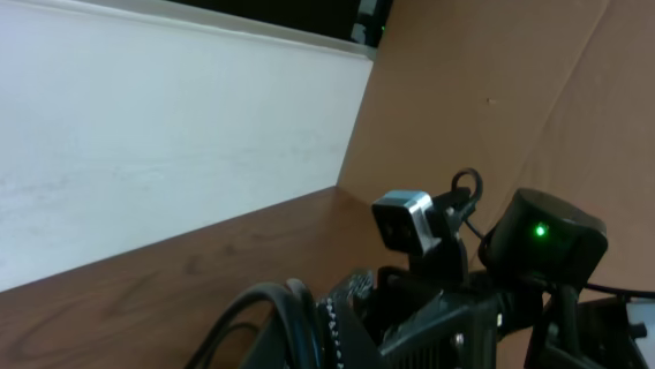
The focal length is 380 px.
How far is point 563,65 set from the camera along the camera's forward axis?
73.2cm

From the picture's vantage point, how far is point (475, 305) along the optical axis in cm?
22.8

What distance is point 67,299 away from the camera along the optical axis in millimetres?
476

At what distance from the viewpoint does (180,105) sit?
0.553 metres

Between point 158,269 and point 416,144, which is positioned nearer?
point 158,269

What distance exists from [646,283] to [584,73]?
415mm

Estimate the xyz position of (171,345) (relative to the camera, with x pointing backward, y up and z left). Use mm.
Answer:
(-466, -205, 199)

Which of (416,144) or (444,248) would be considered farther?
(416,144)

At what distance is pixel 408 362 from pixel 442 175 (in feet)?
2.426

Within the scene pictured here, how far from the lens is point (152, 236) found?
620mm

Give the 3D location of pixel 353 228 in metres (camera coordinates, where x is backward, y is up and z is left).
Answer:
(-0.894, -0.105, -0.060)

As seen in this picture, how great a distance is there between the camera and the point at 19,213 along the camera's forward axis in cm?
43.4

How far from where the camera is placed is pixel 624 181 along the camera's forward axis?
2.347 ft

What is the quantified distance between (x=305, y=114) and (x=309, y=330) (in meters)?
0.761

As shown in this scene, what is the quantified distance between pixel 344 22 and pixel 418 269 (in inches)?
30.10

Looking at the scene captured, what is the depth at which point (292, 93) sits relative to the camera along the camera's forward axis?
2.459 feet

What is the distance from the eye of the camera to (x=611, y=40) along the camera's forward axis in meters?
0.685

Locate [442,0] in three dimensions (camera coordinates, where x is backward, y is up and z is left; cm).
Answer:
(-82.8, 40.3, -25.0)

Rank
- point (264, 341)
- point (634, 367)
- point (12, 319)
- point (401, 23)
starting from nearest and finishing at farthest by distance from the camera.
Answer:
point (264, 341) < point (634, 367) < point (12, 319) < point (401, 23)

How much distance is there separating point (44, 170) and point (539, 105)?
2.782 ft

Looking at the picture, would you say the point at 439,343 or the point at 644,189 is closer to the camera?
the point at 439,343

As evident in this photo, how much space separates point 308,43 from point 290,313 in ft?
2.330

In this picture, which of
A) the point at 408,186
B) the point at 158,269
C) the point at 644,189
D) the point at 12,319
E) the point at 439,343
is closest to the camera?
the point at 439,343
